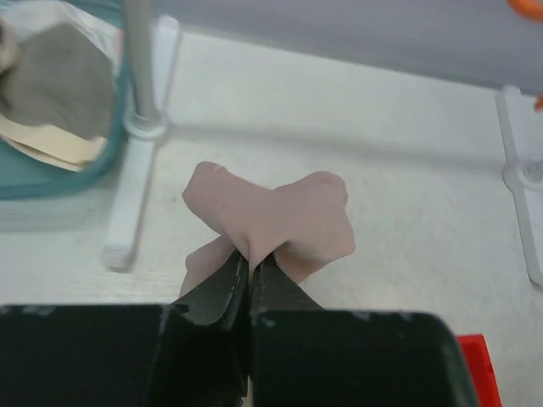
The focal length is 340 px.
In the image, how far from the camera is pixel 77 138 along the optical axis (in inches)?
14.68

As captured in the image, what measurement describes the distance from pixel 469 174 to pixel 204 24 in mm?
497

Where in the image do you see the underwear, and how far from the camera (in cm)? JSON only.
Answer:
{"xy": [284, 216], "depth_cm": 13.6}

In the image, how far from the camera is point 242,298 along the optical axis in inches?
3.42

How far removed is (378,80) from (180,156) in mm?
368

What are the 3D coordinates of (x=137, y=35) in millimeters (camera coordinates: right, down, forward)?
(-116, -151, 289)

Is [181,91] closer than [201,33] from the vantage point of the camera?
Yes

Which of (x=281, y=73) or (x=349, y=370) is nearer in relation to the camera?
(x=349, y=370)

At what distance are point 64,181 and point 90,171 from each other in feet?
0.088

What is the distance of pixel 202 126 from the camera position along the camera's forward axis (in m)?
0.467

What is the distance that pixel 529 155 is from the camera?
1.857 ft

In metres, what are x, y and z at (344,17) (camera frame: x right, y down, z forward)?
(0.119, -0.303, 0.528)

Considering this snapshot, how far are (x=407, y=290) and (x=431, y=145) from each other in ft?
0.825

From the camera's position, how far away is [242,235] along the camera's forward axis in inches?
4.99

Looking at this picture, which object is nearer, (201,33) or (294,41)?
(201,33)

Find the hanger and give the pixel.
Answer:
(529,7)

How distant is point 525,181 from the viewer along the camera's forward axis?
531mm

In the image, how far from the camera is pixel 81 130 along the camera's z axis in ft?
1.234

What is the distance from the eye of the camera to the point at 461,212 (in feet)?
1.672
